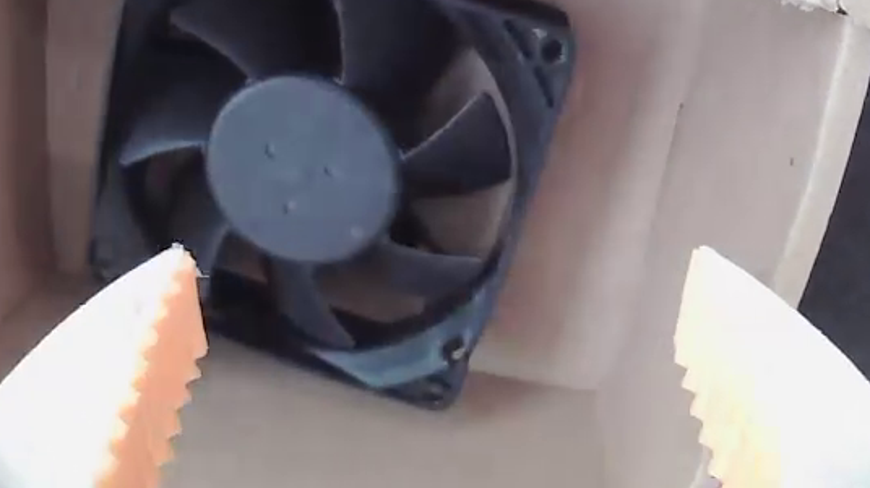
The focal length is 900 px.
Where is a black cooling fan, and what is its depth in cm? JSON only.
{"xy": [325, 182], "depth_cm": 19.1}
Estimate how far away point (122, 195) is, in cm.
20.1
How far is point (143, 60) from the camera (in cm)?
19.4
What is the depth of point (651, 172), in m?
0.212
